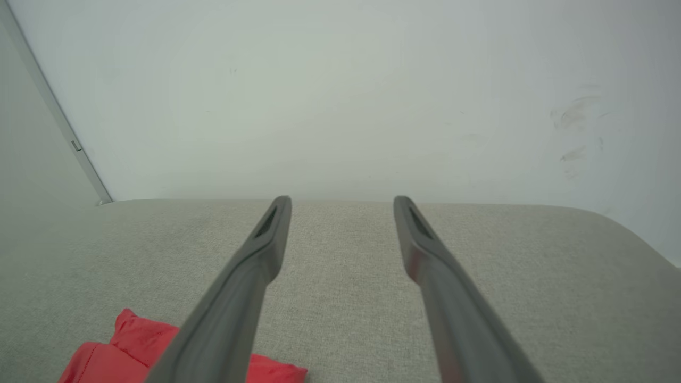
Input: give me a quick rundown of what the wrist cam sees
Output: Two grey gripper fingers reach in over a plain grey-beige surface, with a pale wall behind it that has a few smudges on the right. A red, fabric-like item sits at the lower left, partly hidden by the left finger and cut off by the frame. The rest of the surface looks clear.
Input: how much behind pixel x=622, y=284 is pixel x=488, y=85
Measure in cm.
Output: Around 24.9 centimeters, I think.
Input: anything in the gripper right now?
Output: No, it's empty
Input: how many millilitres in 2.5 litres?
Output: 2500 ml
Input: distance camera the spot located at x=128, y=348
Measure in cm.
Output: I'd say 24.2 centimeters.
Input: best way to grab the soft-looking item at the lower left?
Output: Pinch a raised fold or edge gently
